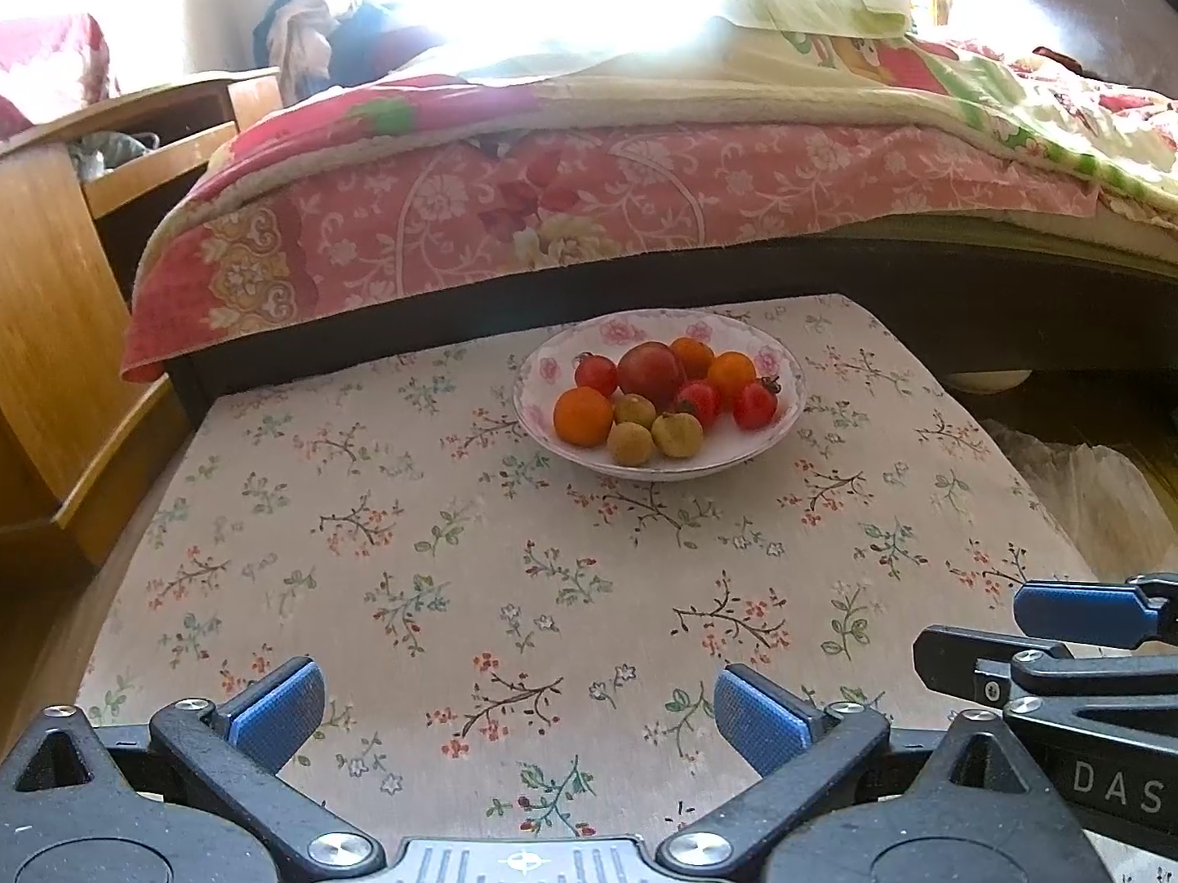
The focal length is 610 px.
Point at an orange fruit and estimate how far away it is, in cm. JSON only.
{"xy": [581, 413], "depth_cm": 35.0}
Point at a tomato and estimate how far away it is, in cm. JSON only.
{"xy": [695, 398], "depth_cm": 34.3}
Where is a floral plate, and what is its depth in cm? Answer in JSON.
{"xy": [608, 336], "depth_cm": 42.4}
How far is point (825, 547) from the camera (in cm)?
29.1
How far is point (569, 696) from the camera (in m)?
0.260
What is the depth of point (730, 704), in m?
0.127
